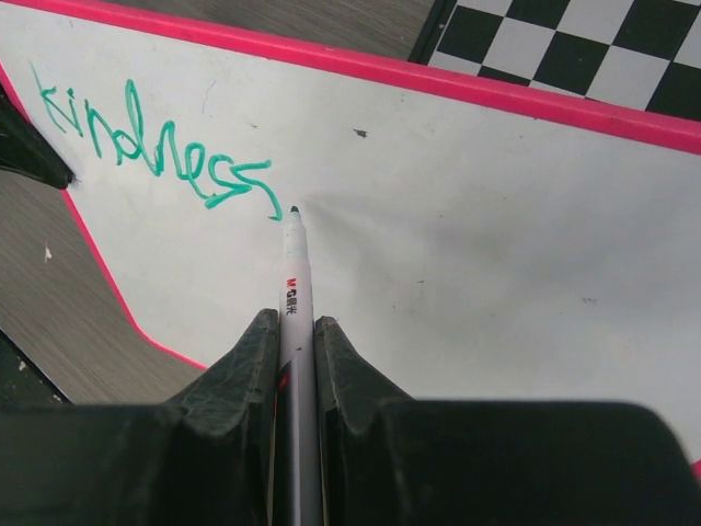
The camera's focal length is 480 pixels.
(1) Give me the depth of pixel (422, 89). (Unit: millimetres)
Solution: Close to 141 millimetres.
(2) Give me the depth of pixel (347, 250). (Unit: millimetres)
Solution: Close to 202 millimetres.
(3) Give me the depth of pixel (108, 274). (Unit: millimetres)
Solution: Close to 325 millimetres.
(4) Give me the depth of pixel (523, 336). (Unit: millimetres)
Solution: Close to 195 millimetres.
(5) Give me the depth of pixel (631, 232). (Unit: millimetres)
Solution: Close to 146 millimetres.
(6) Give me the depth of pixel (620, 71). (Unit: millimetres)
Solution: Close to 322 millimetres.
